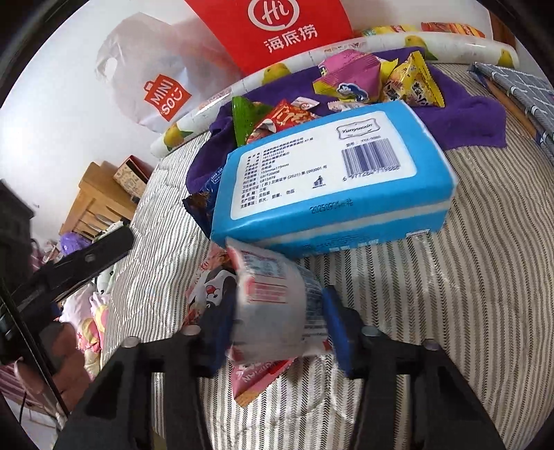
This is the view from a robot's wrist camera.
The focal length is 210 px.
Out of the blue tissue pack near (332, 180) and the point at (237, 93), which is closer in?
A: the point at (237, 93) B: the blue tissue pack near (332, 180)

B: the blue tissue pack near (332, 180)

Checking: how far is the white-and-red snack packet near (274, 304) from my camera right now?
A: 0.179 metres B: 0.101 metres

B: 0.101 metres

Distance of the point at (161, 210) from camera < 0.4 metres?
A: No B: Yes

B: Yes

